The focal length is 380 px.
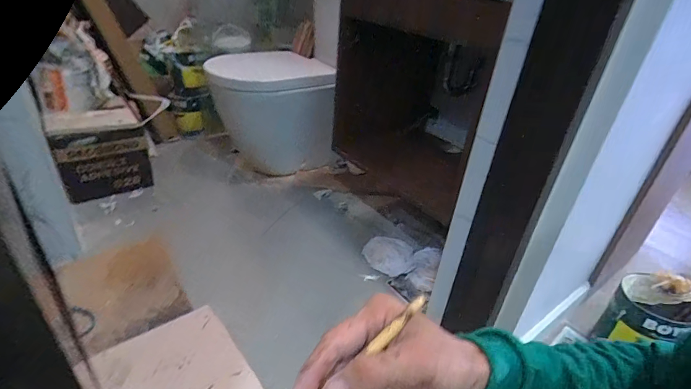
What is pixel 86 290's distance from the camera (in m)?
0.979

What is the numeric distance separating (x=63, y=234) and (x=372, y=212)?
969 mm

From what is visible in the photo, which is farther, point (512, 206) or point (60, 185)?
point (60, 185)

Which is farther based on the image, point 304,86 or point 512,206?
point 304,86

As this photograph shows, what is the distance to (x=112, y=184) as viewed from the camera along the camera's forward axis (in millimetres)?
1336

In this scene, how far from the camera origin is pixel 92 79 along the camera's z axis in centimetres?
128.1

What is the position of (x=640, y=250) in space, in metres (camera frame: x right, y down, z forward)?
(1.103, 0.210, 1.406)

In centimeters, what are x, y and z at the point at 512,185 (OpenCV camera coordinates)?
(39.3, -2.1, 88.2)

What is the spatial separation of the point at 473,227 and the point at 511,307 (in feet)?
0.904

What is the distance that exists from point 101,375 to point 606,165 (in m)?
1.300

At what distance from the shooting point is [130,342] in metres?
0.871

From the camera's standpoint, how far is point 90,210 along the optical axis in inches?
51.21

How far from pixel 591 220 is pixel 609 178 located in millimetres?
181

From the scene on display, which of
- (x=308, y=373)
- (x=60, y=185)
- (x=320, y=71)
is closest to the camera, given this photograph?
(x=308, y=373)

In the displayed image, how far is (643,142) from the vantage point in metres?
0.934

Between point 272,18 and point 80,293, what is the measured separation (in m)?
1.397

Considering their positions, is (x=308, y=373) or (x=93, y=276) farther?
(x=93, y=276)

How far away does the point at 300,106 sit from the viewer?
142.0 cm

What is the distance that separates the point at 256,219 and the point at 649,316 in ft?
3.889

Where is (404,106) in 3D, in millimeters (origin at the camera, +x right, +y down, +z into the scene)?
(153, -228, 971)

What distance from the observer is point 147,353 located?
0.846 m

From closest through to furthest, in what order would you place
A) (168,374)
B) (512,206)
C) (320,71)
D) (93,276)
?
(168,374) < (512,206) < (93,276) < (320,71)

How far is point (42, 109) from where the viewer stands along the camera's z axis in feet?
4.093
